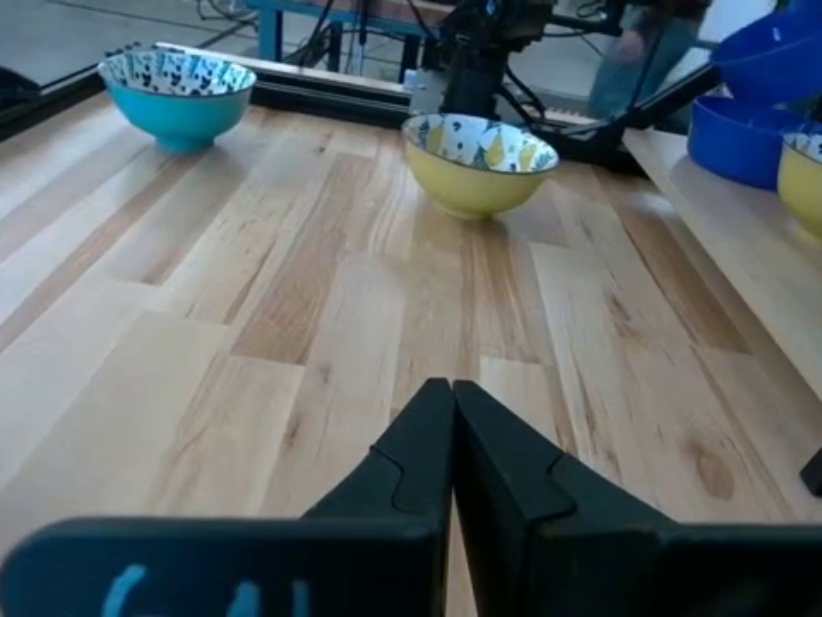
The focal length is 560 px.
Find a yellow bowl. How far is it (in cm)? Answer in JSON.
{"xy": [466, 148], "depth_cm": 46.9}
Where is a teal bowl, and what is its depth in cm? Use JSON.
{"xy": [201, 96], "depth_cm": 41.5}
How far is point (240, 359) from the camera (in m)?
0.268
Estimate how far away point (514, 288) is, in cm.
35.9
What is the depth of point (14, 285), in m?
0.285
